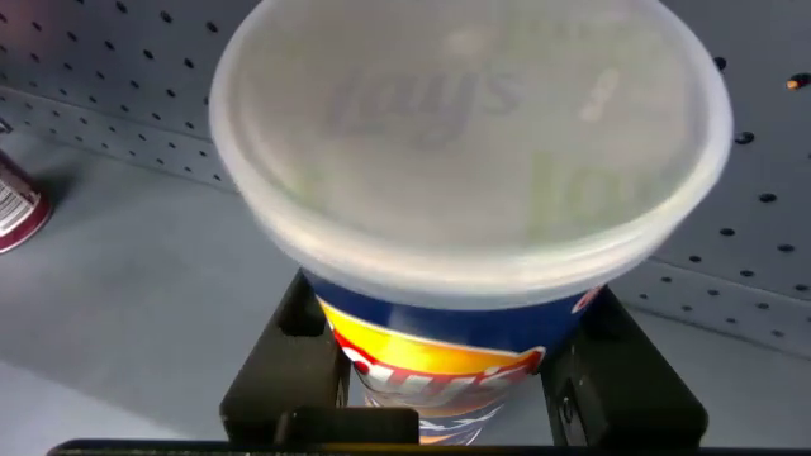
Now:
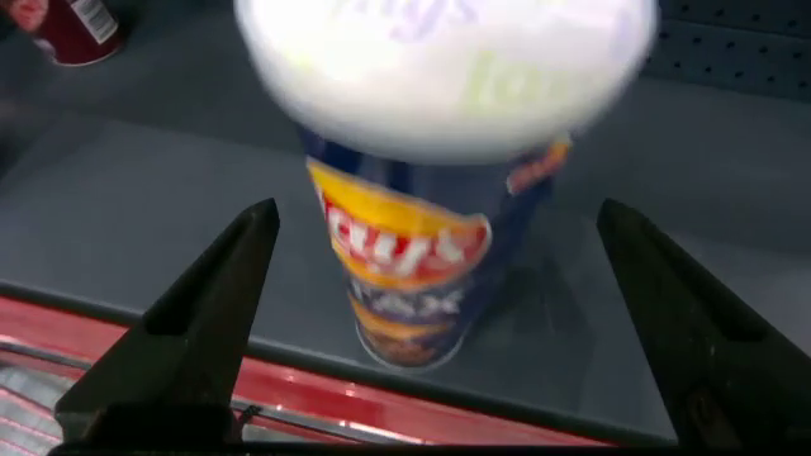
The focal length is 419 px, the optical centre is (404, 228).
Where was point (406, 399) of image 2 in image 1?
out of view
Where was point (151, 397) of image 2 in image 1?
on the gripper
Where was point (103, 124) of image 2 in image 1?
out of view
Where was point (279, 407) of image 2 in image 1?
out of view
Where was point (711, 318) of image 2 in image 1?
on the gripper
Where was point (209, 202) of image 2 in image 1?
out of view
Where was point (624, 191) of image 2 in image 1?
out of view
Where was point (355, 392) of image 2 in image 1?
out of view
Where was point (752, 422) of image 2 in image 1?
on the gripper
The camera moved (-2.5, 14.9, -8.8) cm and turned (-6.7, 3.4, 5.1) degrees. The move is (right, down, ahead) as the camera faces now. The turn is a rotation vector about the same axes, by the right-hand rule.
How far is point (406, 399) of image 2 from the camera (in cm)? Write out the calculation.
In image 1: out of view, so can't triangulate
Depth ~ 22.9 cm
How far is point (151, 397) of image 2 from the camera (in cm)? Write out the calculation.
In image 1: it moves with the camera, so can't triangulate
Depth ~ 6.5 cm
